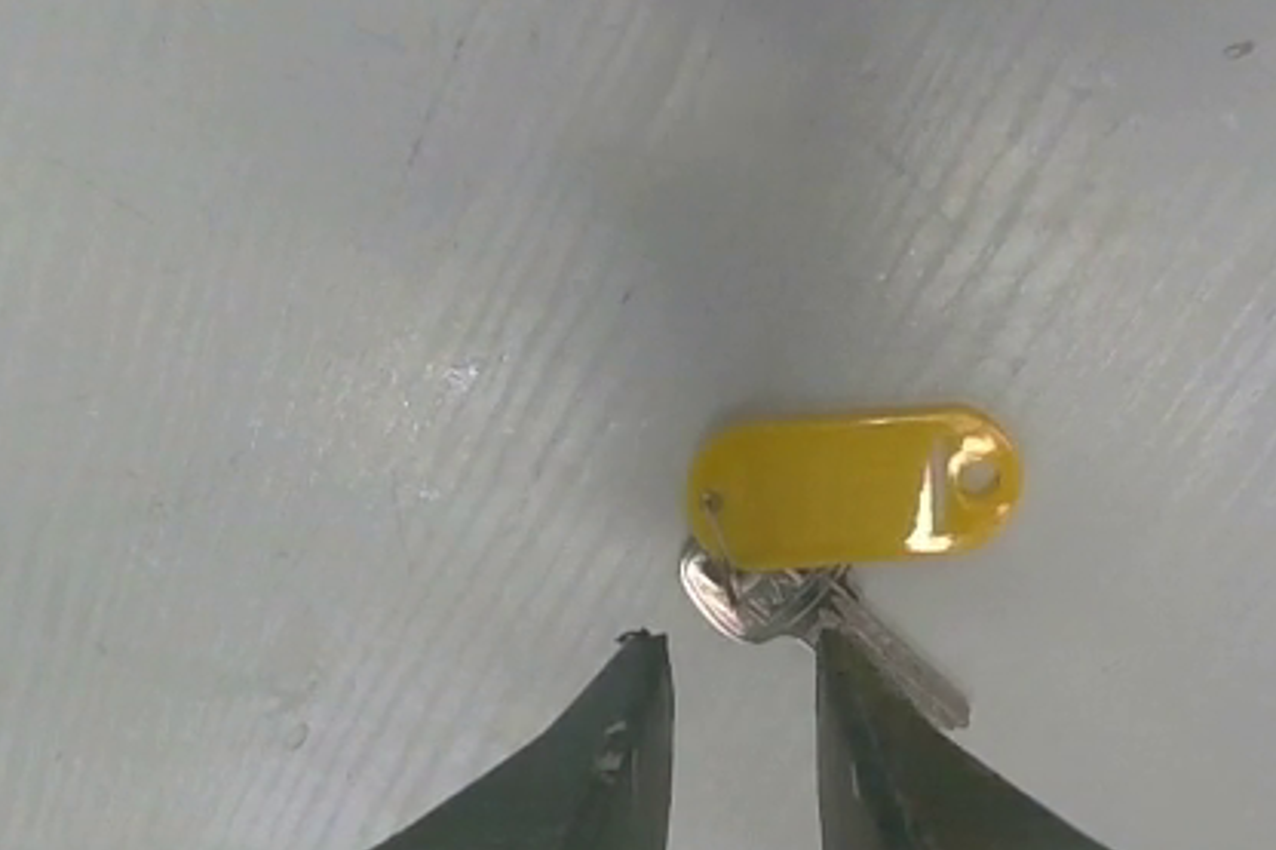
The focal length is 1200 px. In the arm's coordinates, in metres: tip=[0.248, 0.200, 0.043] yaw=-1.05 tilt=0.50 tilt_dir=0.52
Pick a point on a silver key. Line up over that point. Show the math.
Silver key: pixel (826, 609)
Spot straight below the gripper: (743, 564)
Gap right in the picture ~ 0.013 m
Gap up in the picture ~ -0.010 m
Picture right, in the arm's axes = (cos(yaw), sin(yaw)) = (cos(-1.05), sin(-1.05)) = (0.498, -0.867)
Picture up, in the arm's axes = (-sin(yaw), cos(yaw)) = (0.867, 0.498)
Move = gap right * picture right + gap up * picture up = 0.013 * (0.498, -0.867) + (-0.010) * (0.867, 0.498) = (-0.002, -0.016) m
New position = tip + move = (0.248, 0.200) + (-0.002, -0.016) = (0.246, 0.184) m
Distance to move = sqrt((-0.002)**2 + (-0.016)**2) = 0.016 m
Lined up before moving (within 0.02 m)? 0.016 < 0.02, so yes
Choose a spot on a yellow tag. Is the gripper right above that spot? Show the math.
Yellow tag: pixel (851, 480)
Spot straight below the gripper: (743, 564)
Gap right in the picture ~ 0.016 m
Gap up in the picture ~ 0.013 m
Picture right, in the arm's axes = (cos(yaw), sin(yaw)) = (cos(-1.05), sin(-1.05)) = (0.498, -0.867)
Picture up, in the arm's axes = (-sin(yaw), cos(yaw)) = (0.867, 0.498)
Move = gap right * picture right + gap up * picture up = 0.016 * (0.498, -0.867) + 0.013 * (0.867, 0.498) = (0.019, -0.007) m
New position = tip + move = (0.248, 0.200) + (0.019, -0.007) = (0.267, 0.193) m
Distance to move = sqrt(0.019**2 + (-0.007)**2) = 0.02025 m
Lined up (within 0.02 m)? 0.02025 >= 0.02, so no
